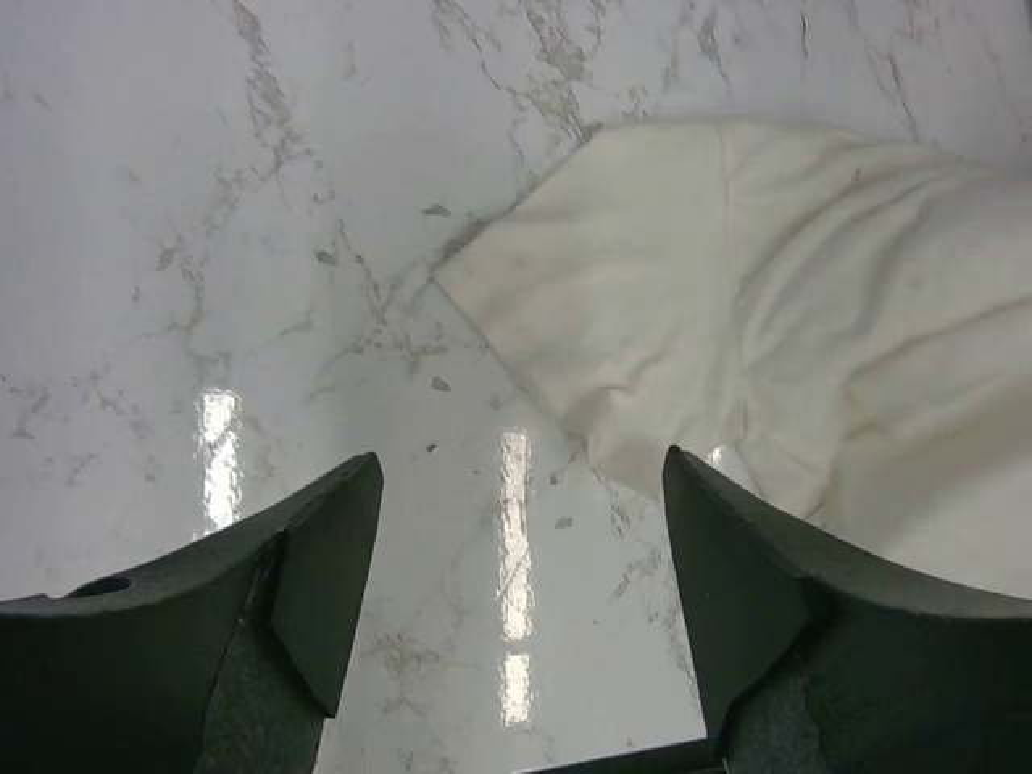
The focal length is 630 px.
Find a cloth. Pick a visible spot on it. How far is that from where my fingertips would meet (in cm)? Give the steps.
Where the fingertips would meet: at (517, 469), depth ≈ 14.9 cm
Cloth: at (794, 297), depth ≈ 37.9 cm
Ahead = object depth - fingertip depth = 37.9 - 14.9 = 23.0 cm
Right of the fingertips ≈ 16.4 cm
Down from the fingertips ≈ -7.4 cm
Straight-line distance = sqrt(ahead^2 + right^2 + down^2) = sqrt(23.0^2 + 16.4^2 + (-7.4)^2) = 29.2 cm
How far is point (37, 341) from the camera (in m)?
0.278
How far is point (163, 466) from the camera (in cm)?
29.3
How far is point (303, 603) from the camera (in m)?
0.099
